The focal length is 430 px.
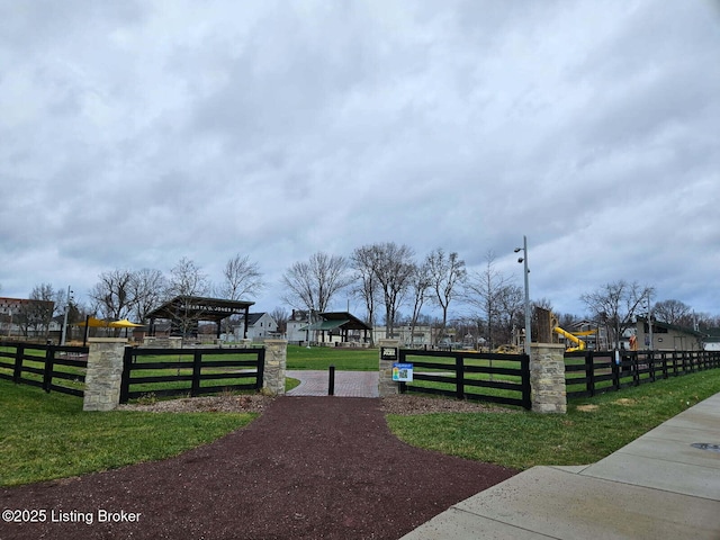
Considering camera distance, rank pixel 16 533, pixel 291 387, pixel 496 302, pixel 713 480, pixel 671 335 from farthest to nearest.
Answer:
pixel 671 335 > pixel 496 302 > pixel 291 387 > pixel 713 480 > pixel 16 533

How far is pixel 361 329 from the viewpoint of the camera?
55500 millimetres

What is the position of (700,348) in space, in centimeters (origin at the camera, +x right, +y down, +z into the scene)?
(3790, 871, 4784)

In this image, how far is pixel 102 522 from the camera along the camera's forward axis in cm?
370

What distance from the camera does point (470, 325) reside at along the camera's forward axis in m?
70.3

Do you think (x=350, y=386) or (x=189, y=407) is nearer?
(x=189, y=407)

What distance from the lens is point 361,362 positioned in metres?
26.1

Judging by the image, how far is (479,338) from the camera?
185ft

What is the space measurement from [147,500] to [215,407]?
5.35 metres

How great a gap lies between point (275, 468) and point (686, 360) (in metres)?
24.3

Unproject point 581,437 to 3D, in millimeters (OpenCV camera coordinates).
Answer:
(3635, 2747, 7062)

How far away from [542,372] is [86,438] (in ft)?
27.7

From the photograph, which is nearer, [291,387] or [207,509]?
[207,509]

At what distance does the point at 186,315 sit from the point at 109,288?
42.0 m

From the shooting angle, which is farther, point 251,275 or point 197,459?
point 251,275

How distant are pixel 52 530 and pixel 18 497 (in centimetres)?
102

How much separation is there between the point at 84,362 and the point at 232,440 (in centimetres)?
487

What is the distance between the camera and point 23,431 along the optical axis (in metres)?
6.76

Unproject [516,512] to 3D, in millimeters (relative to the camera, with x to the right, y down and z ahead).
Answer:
(1432, 2212, 3920)

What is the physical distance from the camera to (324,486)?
15.4ft

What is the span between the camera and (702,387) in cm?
1506

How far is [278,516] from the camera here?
387 centimetres

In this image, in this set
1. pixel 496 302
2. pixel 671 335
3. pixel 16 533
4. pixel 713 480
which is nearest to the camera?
pixel 16 533
